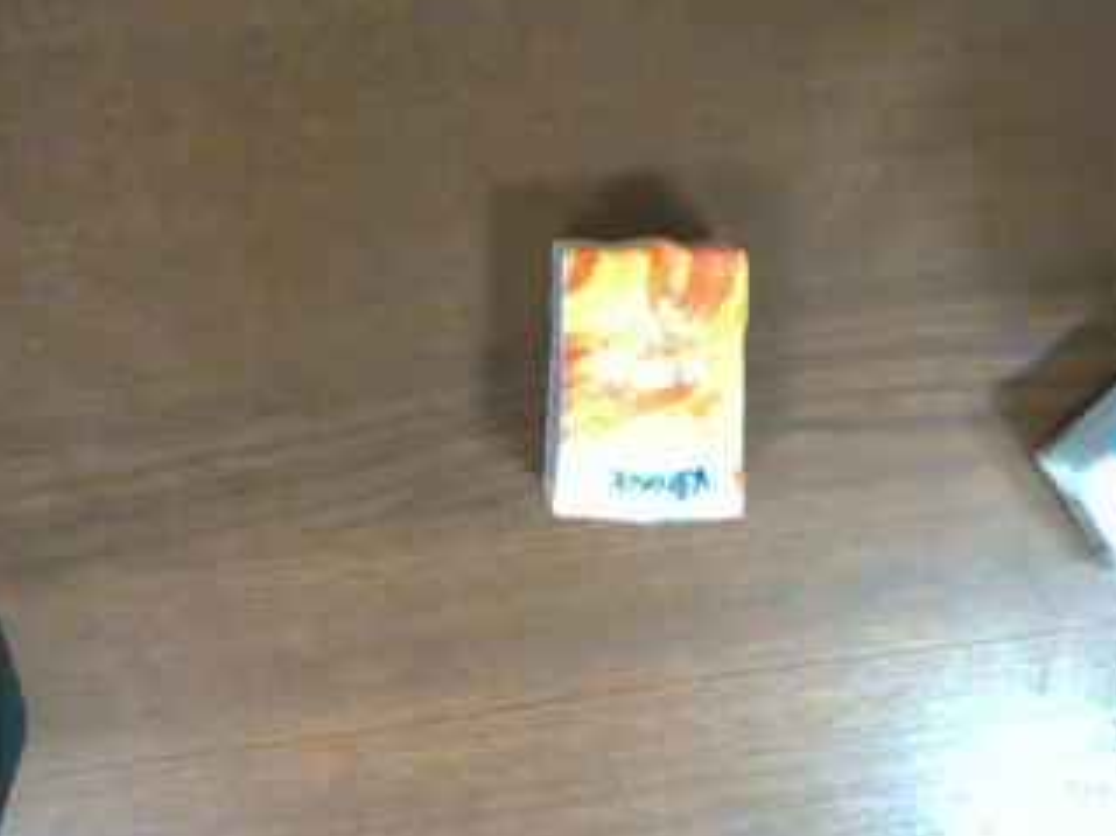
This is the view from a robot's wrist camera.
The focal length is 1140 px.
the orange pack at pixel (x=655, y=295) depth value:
31 centimetres.
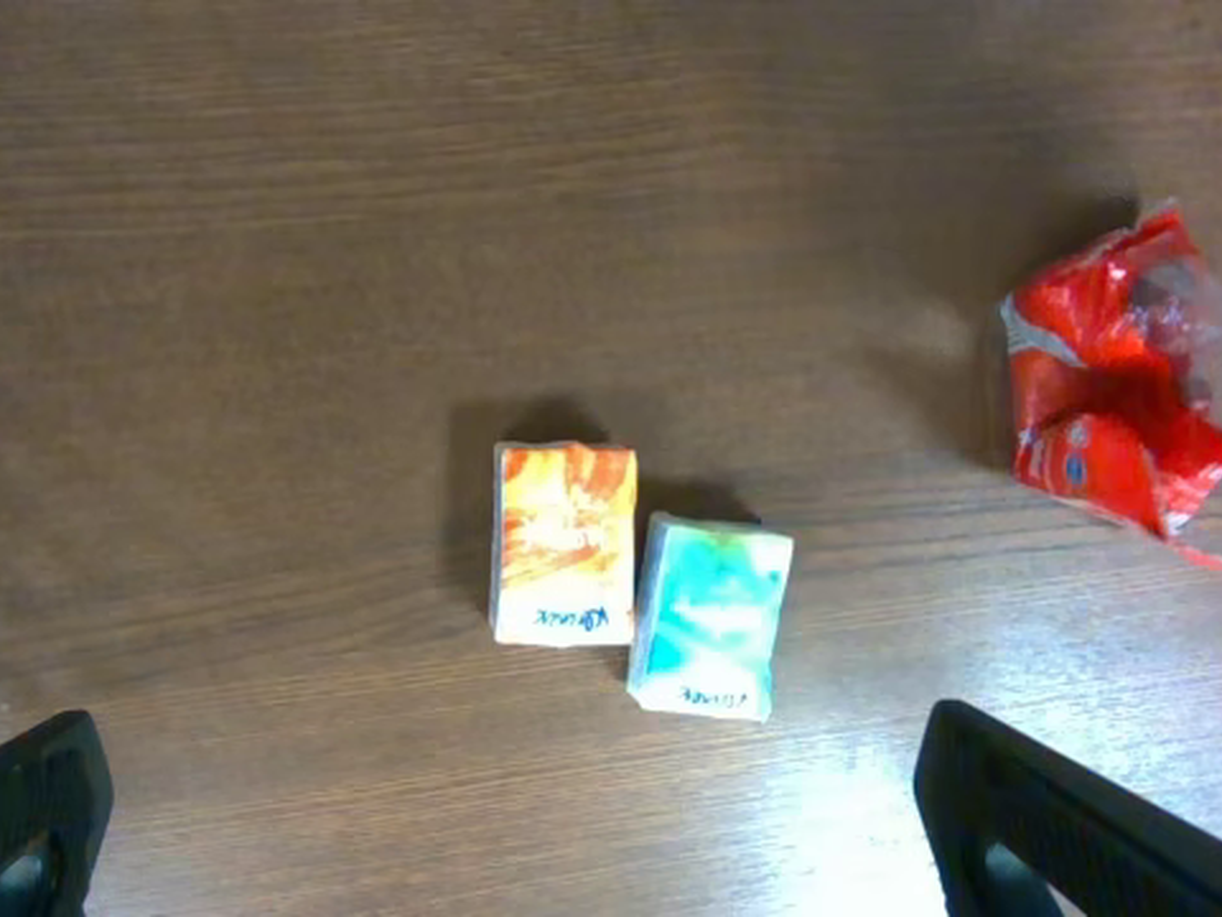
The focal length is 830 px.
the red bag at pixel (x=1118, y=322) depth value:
31 centimetres.
